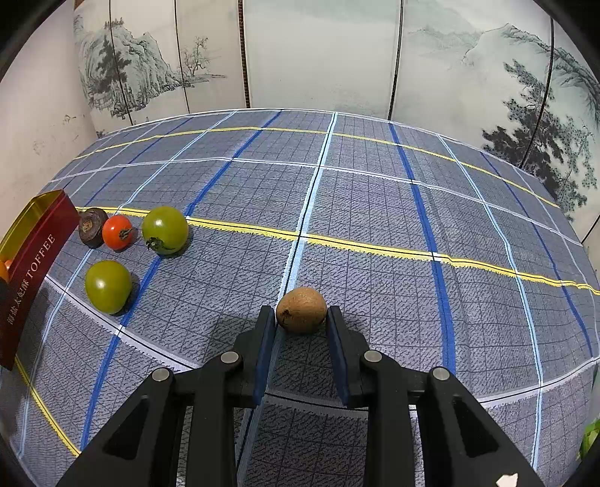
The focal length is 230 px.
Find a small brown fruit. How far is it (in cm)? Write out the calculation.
Location: (301, 309)
Opposite edges: (287, 331), (316, 290)
Span in the image = √((316 - 287)² + (331 - 290)²) = 50 px
Real span ≈ 2.6 cm
Distance = focal length · real span / span in the image = 230 · 2.6 / 50 = 12.0 cm
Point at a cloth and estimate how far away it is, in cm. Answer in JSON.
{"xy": [374, 210], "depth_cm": 18.8}
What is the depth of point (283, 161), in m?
0.24
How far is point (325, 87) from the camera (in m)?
0.60
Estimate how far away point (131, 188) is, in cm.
23.0
